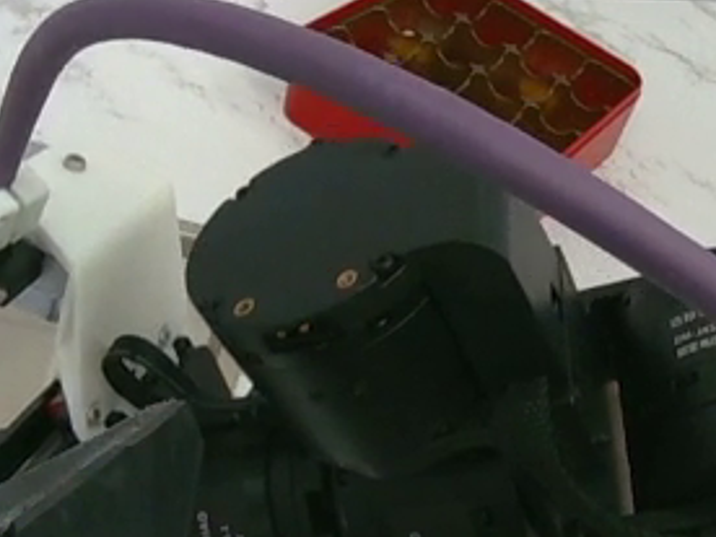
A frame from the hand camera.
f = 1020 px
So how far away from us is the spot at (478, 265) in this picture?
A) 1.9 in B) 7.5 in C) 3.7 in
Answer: B
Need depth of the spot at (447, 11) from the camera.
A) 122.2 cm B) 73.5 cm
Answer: B
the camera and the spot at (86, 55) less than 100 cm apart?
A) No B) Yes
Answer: B
